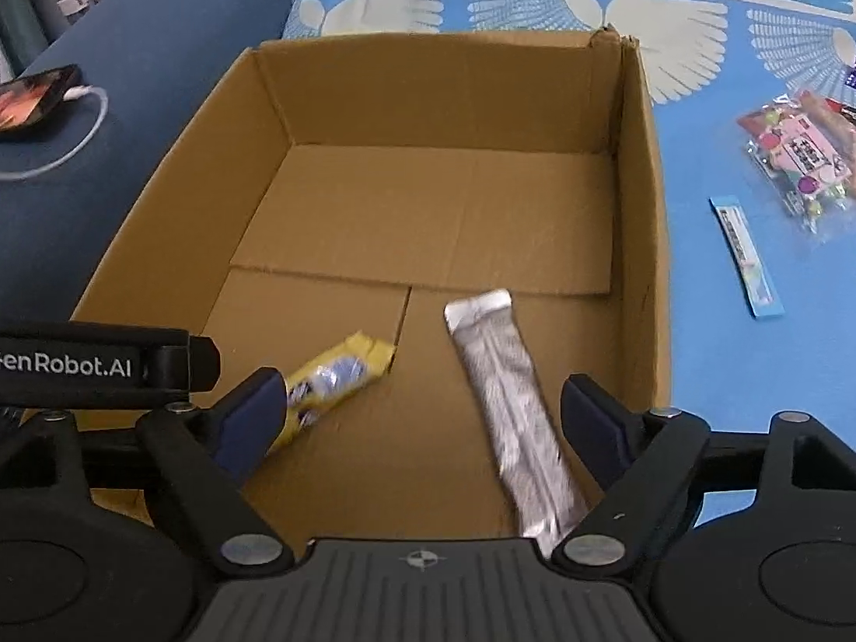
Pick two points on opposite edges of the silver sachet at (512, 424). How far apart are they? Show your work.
Actual span ≈ 3.2 cm
Opposite edges: (488, 433), (546, 412)
Span in the image = √((546 - 488)² + (433 - 412)²) = 62 px
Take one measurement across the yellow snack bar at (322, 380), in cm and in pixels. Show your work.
Actual span ≈ 2.8 cm
Opposite edges: (309, 361), (338, 403)
Span in the image = √((338 - 309)² + (403 - 361)²) = 51 px
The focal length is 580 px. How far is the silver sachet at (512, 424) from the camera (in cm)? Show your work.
Distance from the camera = focal length · actual span / span in the image = 580 · 3.2 / 62 = 29.9 cm
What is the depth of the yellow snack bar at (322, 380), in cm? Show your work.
Distance from the camera = focal length · actual span / span in the image = 580 · 2.8 / 51 = 31.8 cm
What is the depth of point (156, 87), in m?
0.439
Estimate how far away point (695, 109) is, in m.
0.469
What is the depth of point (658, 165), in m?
0.266
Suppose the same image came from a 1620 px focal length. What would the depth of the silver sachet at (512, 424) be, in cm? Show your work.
Distance from the camera = focal length · actual span / span in the image = 1620 · 3.2 / 62 = 83.6 cm
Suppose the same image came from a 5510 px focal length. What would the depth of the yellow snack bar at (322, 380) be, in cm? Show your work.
Distance from the camera = focal length · actual span / span in the image = 5510 · 2.8 / 51 = 302.5 cm
